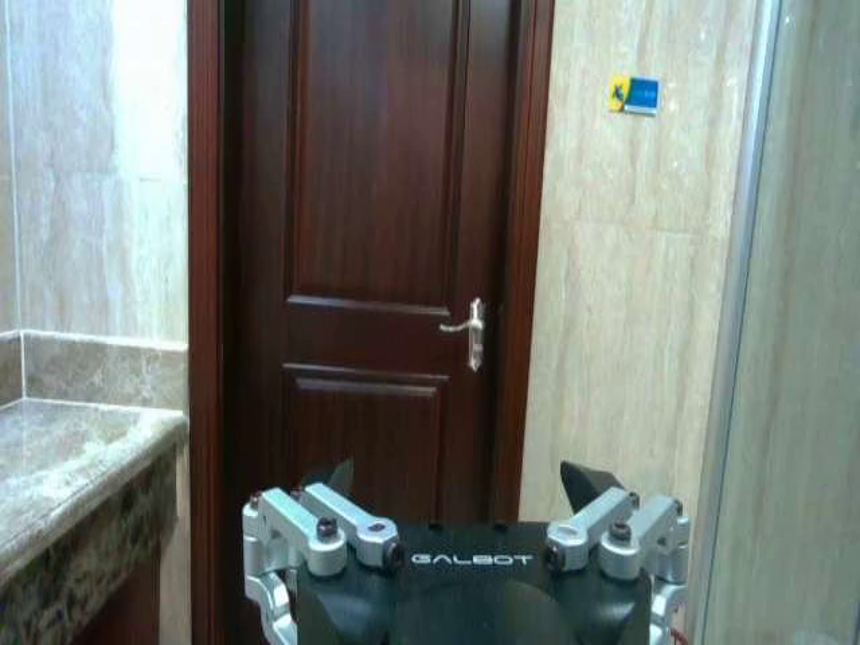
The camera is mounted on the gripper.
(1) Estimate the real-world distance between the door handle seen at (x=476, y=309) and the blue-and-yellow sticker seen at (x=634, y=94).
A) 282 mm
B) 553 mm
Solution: B
